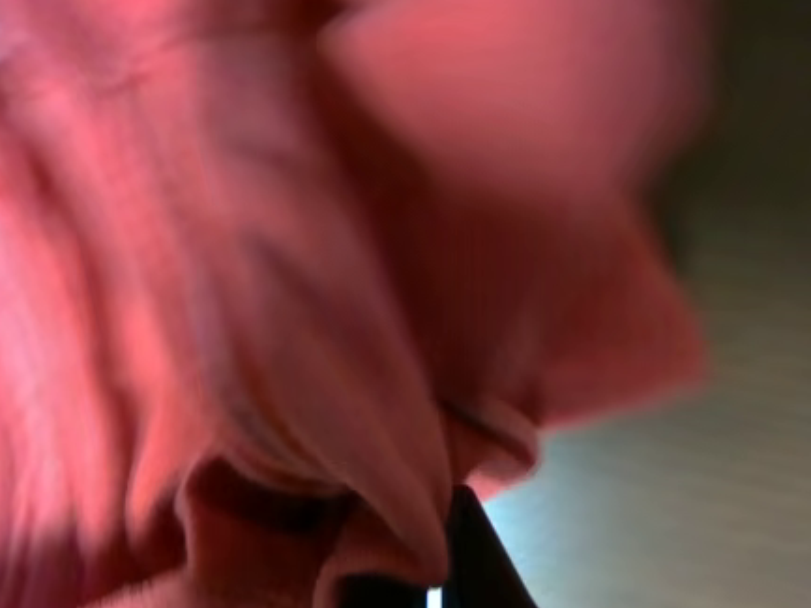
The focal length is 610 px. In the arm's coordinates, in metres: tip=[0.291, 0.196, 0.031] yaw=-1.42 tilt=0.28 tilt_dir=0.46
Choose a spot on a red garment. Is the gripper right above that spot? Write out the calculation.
Red garment: at (251, 255)
Where the gripper would land: (445, 455)
Error right in the picture ≈ -0.041 m
Error up in the picture ≈ 0.042 m
Picture right, in the arm's axes = (cos(yaw), sin(yaw)) = (cos(-1.42), sin(-1.42)) = (0.150, -0.989)
Picture up, in the arm's axes = (-sin(yaw), cos(yaw)) = (0.989, 0.150)
Move = error right * picture right + error up * picture up = -0.041 * (0.150, -0.989) + 0.042 * (0.989, 0.150) = (0.035, 0.047) m
Goal = tip + move = (0.291, 0.196) + (0.035, 0.047) = (0.326, 0.243) m
Distance to move = sqrt(0.035^2 + 0.047^2) = 0.059 m
Lined up (within 0.02 m)? 0.059 >= 0.02, so no
